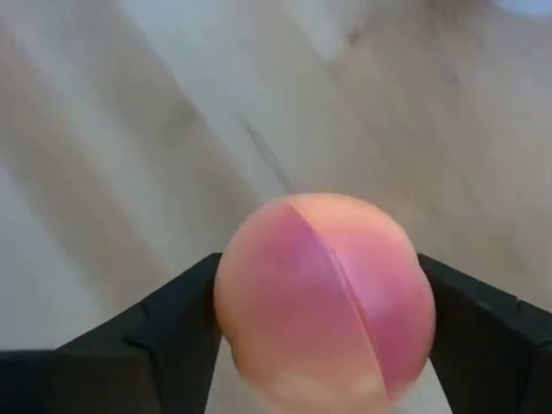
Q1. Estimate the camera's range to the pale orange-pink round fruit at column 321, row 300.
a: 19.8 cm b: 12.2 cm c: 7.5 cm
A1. c

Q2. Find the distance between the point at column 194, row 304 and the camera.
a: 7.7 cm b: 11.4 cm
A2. a

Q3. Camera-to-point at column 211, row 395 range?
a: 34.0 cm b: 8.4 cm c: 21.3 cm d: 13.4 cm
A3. d

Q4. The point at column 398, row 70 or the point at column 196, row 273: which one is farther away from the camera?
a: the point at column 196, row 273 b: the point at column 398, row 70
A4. b

